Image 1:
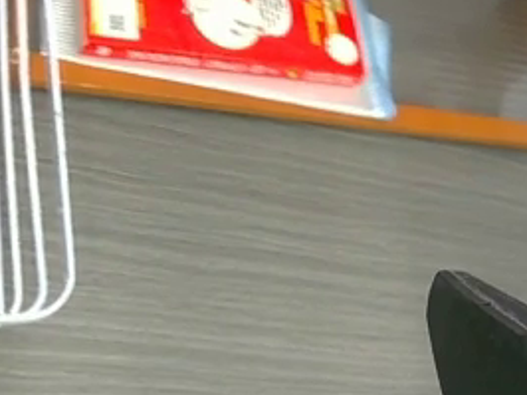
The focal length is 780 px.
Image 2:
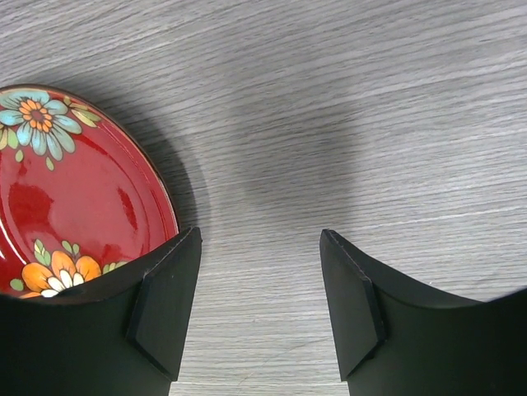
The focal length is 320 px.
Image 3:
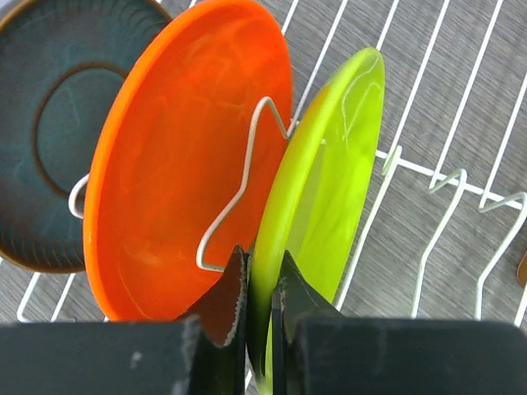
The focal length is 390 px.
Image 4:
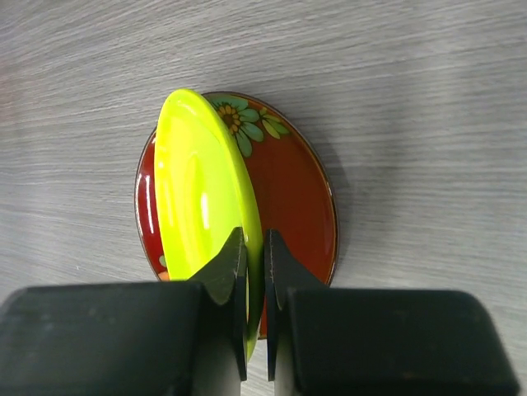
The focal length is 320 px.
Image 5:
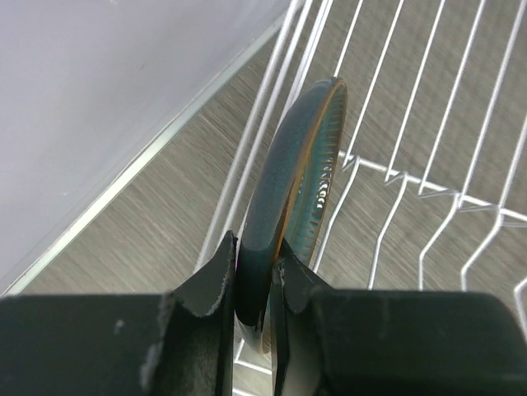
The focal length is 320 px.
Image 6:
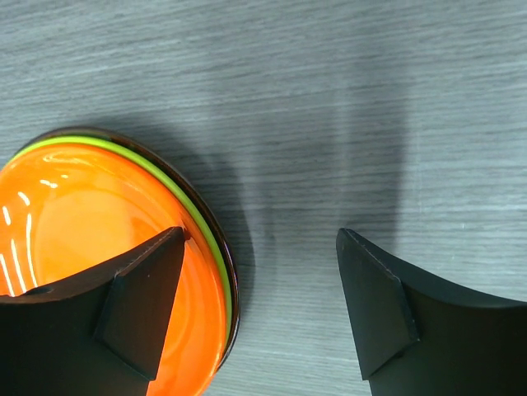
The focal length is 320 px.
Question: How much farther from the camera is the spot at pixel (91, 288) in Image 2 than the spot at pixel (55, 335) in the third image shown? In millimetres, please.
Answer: 43 mm

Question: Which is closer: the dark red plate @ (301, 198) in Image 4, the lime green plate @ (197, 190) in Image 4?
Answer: the dark red plate

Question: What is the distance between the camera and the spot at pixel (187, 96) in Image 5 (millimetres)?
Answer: about 266 mm

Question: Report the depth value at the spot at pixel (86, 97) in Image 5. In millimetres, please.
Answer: about 192 mm

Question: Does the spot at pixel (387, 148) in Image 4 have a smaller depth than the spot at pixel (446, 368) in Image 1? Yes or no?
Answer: no

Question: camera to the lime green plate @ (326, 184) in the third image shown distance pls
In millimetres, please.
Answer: about 208 mm

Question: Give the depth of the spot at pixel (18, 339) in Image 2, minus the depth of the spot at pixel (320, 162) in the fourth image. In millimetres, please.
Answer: -125 mm

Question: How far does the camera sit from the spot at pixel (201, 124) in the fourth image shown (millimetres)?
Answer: about 174 mm

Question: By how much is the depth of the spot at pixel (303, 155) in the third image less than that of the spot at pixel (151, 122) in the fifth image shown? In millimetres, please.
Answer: 148 mm

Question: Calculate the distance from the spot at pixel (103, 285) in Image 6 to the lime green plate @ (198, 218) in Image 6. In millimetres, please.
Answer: about 63 mm

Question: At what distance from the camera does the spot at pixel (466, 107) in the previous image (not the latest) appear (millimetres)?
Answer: about 266 mm

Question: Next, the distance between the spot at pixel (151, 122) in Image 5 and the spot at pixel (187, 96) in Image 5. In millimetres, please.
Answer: about 36 mm

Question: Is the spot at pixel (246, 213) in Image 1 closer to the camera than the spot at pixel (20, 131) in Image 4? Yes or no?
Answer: no

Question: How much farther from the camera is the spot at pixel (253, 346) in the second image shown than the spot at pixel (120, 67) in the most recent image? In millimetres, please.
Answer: 46 mm

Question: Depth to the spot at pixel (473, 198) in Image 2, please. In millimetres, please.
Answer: about 150 mm

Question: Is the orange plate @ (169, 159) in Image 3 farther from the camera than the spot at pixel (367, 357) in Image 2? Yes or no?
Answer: yes

